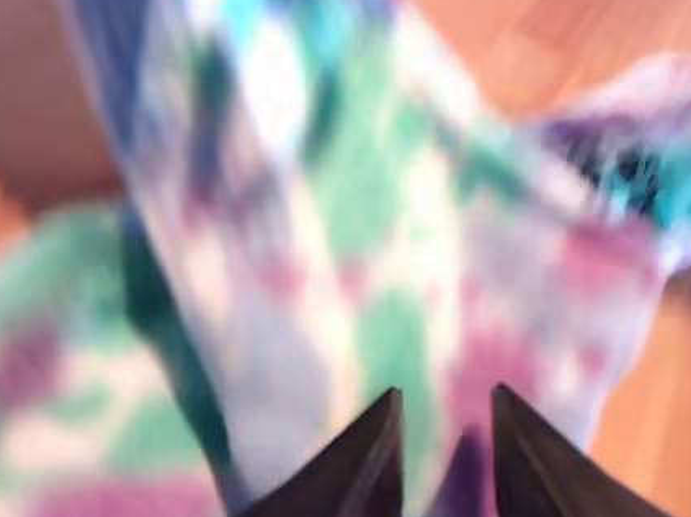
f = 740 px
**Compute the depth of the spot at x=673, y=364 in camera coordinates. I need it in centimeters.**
Maybe 18.4cm.

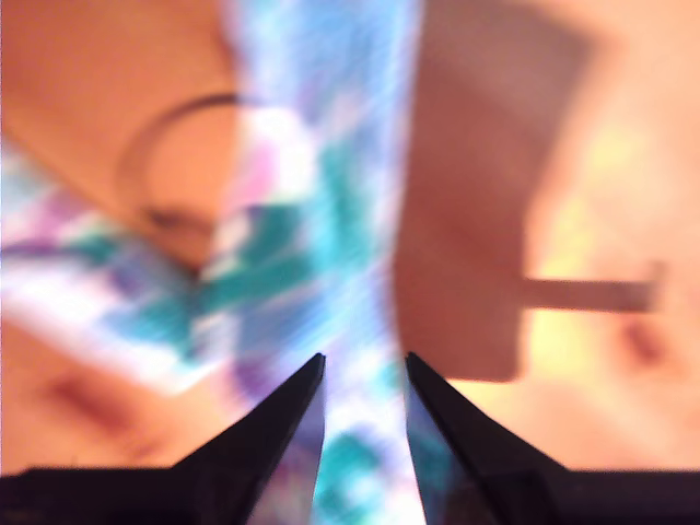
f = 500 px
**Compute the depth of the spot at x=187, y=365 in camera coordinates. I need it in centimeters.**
Maybe 19.1cm.

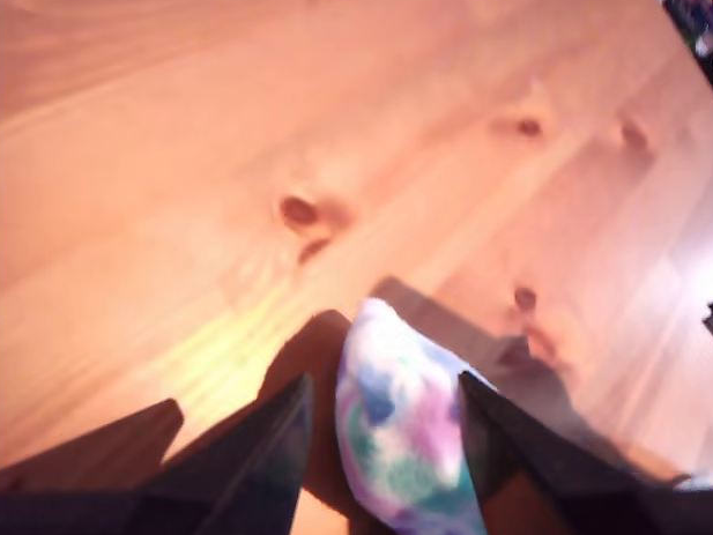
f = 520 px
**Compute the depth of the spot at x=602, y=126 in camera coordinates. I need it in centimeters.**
Maybe 34.7cm.

